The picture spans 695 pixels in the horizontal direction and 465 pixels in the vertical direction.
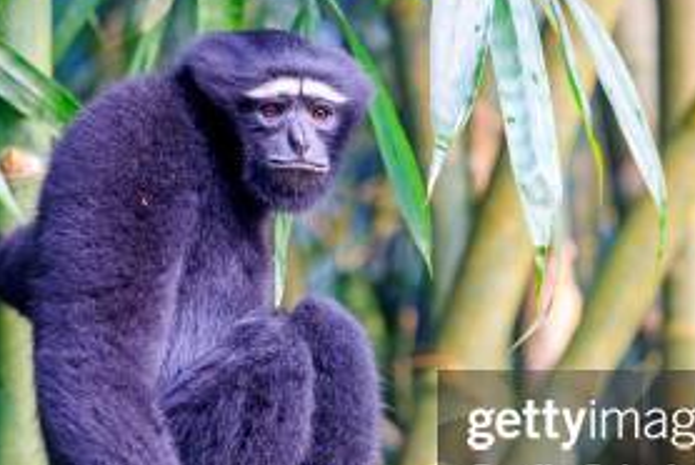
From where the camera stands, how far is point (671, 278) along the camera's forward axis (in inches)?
318

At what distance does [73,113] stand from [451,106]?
1.48 metres

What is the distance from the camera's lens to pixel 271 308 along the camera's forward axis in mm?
6256

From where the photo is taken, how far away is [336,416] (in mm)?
5978

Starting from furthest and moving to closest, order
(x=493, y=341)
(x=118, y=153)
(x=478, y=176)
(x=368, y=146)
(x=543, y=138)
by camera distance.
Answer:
(x=368, y=146)
(x=478, y=176)
(x=493, y=341)
(x=118, y=153)
(x=543, y=138)

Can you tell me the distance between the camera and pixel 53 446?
5246mm

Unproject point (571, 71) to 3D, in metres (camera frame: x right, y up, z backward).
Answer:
(0.29, 0.21, -4.82)

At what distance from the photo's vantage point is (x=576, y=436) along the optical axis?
7631 millimetres

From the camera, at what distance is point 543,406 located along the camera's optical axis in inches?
295

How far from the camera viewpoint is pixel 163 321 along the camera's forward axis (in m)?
5.49

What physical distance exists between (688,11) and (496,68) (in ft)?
11.4

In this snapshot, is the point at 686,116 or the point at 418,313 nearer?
the point at 686,116

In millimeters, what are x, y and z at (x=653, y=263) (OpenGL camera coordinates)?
(570, -58, -7035)

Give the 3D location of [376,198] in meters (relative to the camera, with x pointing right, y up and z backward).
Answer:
(0.09, 0.10, -11.65)

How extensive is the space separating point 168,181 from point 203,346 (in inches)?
21.8

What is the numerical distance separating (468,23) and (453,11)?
0.03 m

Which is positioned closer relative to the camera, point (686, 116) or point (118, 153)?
point (118, 153)

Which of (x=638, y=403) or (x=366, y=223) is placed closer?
(x=638, y=403)

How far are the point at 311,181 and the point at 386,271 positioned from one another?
5320 millimetres

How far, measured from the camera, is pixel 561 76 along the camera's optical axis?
7189 mm

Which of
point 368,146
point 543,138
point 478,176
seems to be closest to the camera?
point 543,138

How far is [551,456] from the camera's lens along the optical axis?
7513 mm

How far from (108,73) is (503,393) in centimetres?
361
